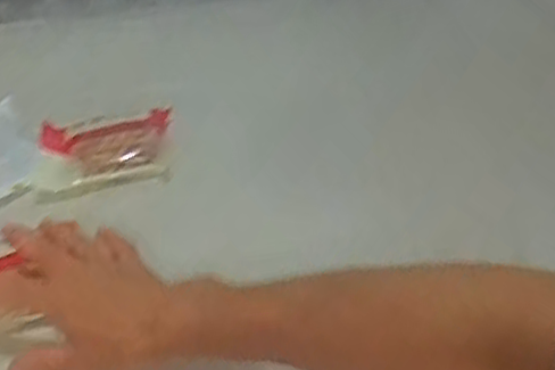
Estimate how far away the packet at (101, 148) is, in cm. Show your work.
Edges: (30, 182), (166, 165)
Physical span ≈ 11.9 cm
Apparent span = √((166 − 30)² + (182 − 165)²) = 137 px
Focal length ≈ 810 px
Depth = focal length × physical span / apparent span = 810 × 11.9 / 137 = 70.4 cm
